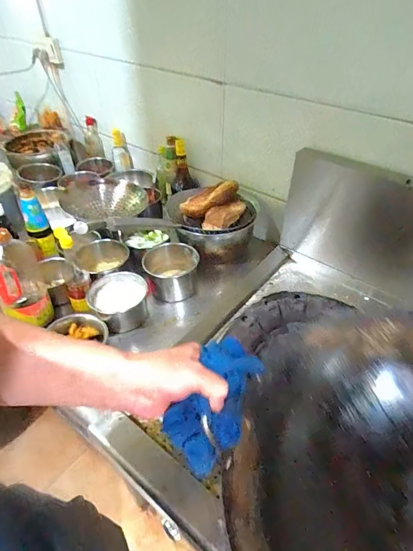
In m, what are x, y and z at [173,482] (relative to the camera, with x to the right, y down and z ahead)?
(-0.089, 0.560, 0.928)

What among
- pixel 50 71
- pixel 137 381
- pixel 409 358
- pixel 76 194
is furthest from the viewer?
pixel 50 71

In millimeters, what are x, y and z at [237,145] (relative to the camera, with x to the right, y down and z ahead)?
(100, -421, 1112)

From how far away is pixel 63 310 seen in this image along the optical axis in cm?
92.2

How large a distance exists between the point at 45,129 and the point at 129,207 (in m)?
0.55

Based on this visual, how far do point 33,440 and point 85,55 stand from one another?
4.561ft

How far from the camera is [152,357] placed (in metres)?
0.35

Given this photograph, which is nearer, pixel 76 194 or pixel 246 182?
pixel 76 194

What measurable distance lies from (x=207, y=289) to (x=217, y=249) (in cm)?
12.3

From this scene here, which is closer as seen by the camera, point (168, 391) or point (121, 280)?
point (168, 391)

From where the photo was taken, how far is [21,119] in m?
1.51

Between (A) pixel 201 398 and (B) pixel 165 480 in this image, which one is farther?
(B) pixel 165 480

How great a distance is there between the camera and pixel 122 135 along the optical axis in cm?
127.9

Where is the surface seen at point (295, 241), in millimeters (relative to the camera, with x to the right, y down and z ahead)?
(280, -108, 1081)

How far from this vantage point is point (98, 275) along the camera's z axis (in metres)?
0.89

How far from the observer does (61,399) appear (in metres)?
0.36

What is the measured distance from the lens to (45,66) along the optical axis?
1166mm

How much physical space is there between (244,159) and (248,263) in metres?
0.37

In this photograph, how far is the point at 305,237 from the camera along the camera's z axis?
1.08 meters

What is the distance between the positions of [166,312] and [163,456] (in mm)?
412

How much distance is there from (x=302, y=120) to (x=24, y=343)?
3.313 ft

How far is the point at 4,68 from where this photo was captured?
1.18m

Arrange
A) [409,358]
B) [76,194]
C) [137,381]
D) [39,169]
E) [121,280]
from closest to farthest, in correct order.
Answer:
[137,381] < [409,358] < [121,280] < [76,194] < [39,169]
